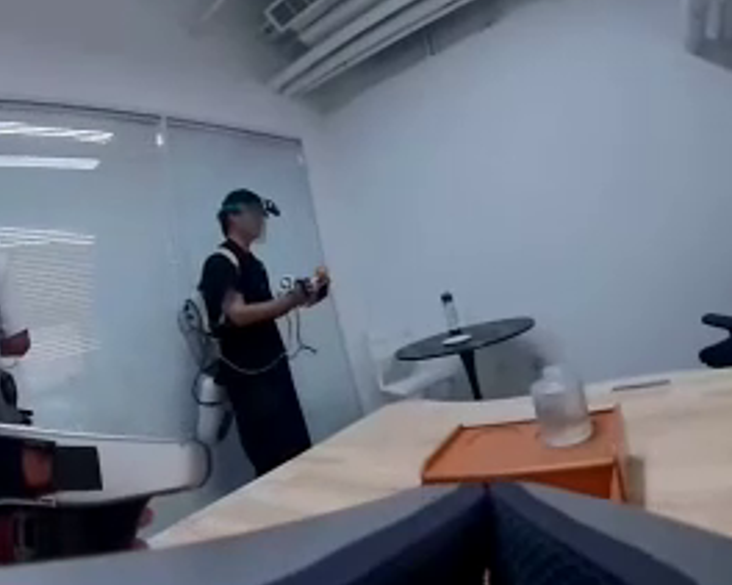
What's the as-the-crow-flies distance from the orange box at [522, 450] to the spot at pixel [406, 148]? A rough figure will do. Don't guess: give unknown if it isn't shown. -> Approx. 9ft.
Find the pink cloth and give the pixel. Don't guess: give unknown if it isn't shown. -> unknown
